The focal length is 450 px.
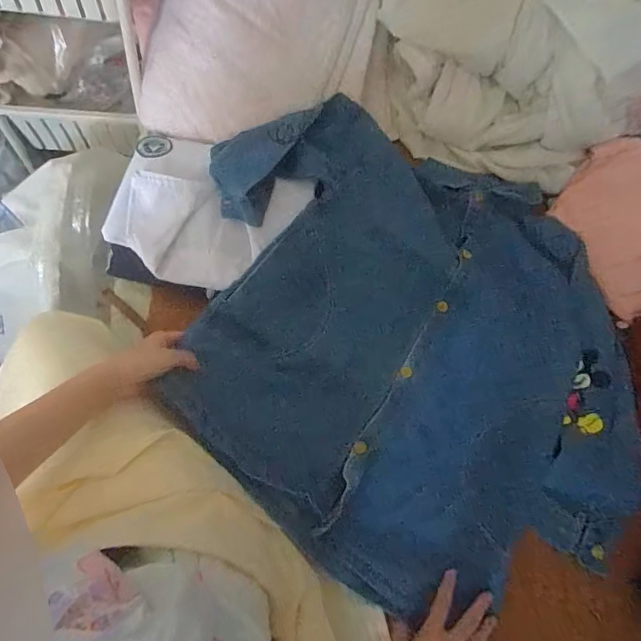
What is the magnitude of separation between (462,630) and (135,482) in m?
0.400

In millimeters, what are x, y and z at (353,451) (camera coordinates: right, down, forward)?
(43, 173, 607)

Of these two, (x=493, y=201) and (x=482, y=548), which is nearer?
(x=482, y=548)

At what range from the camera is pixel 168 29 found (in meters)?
0.655

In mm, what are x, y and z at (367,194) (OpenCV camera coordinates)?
(74, -200, 722)

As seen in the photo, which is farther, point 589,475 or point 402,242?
point 402,242

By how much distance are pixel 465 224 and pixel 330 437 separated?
41.3 centimetres

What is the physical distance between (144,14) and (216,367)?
580 millimetres

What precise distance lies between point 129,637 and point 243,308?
41.6 cm

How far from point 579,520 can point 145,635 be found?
0.563 m

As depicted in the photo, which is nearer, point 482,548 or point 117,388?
point 117,388

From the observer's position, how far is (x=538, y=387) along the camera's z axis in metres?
0.660

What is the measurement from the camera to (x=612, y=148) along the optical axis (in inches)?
29.01

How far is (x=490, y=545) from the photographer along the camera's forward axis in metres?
0.577

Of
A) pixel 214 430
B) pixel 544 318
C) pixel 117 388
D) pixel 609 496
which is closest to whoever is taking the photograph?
pixel 117 388

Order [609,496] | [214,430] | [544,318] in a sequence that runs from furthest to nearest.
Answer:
1. [544,318]
2. [609,496]
3. [214,430]

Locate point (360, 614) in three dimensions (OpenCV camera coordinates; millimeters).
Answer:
(47, 350, 546)

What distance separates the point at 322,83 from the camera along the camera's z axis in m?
0.748

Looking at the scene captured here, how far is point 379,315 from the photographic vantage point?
68.7cm

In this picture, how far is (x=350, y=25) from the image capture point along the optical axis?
0.744 m

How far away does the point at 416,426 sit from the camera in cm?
63.3

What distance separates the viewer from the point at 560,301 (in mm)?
719

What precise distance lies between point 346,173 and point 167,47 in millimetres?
328
